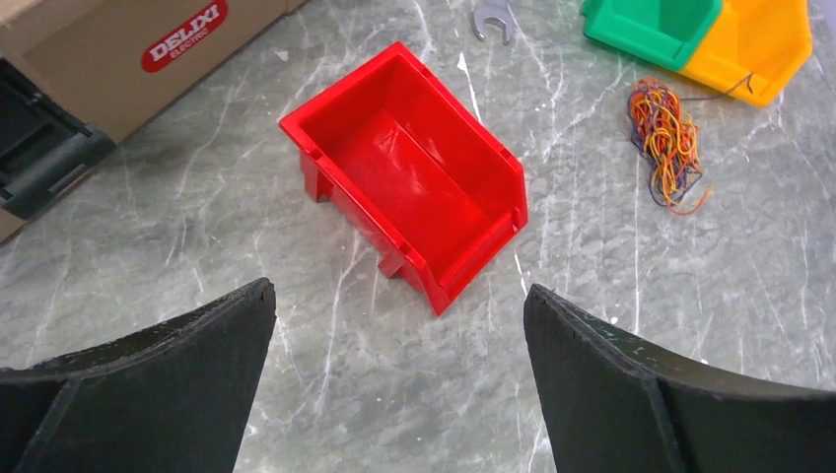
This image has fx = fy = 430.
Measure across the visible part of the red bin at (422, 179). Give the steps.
Real span: about 18.4 cm
Edges: (325, 90), (491, 258)
Apparent span = sqrt((491 - 325)^2 + (258 - 90)^2) = 236 px
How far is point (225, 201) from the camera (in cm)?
34.5
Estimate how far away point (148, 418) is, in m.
0.079
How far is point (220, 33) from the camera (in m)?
0.333
